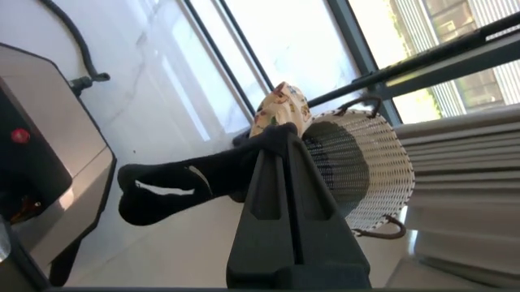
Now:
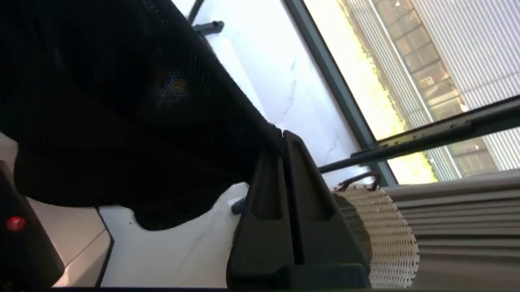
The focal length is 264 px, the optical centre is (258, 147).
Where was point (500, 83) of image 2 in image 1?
out of view
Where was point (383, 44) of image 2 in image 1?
out of view
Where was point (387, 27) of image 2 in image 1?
out of view
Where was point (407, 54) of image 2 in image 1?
out of view
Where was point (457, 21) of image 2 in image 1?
out of view
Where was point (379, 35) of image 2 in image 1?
out of view
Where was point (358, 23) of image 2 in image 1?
out of view
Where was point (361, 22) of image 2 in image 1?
out of view
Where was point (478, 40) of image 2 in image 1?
out of view
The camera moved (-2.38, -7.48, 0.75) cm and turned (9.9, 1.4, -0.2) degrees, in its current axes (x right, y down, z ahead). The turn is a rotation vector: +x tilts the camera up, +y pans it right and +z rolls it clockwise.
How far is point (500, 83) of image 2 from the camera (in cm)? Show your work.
In image 1: out of view, so can't triangulate
Estimated depth ≈ 162.8 cm
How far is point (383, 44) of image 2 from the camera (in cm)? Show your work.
In image 1: out of view, so can't triangulate
Estimated depth ≈ 199.0 cm
